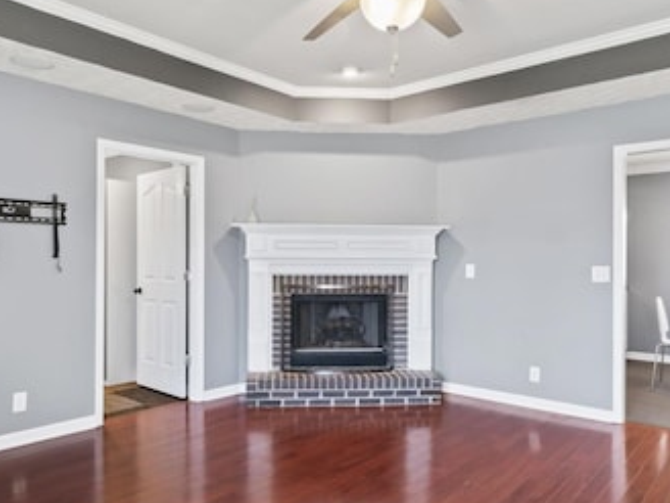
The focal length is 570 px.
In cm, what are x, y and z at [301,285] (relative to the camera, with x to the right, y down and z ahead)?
(-31, 31, 530)

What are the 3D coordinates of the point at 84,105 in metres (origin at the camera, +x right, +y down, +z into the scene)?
(-1.84, -1.08, 4.18)

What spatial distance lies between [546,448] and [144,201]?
13.5 feet

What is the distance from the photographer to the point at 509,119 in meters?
4.88

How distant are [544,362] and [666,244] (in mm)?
3376

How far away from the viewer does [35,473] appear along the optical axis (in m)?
3.40

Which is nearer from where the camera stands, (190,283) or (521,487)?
(521,487)

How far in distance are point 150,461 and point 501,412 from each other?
109 inches

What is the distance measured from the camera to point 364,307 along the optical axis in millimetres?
5554

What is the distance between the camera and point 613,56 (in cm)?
383

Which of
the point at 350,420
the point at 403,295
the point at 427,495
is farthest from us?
the point at 403,295

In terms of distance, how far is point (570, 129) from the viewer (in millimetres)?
4662

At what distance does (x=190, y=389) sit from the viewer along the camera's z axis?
16.5ft

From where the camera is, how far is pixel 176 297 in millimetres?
5140

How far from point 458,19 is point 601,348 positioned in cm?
275

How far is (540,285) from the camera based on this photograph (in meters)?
4.85

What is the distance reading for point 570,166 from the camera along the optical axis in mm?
4675

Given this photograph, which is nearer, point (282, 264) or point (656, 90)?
point (656, 90)

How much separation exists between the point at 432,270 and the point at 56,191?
3266 millimetres

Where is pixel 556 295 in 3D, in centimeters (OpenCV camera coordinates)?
(184, 36, 476)

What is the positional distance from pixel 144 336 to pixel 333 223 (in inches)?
84.4

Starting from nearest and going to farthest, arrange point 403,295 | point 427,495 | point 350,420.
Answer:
point 427,495
point 350,420
point 403,295

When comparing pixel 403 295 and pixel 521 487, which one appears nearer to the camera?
pixel 521 487
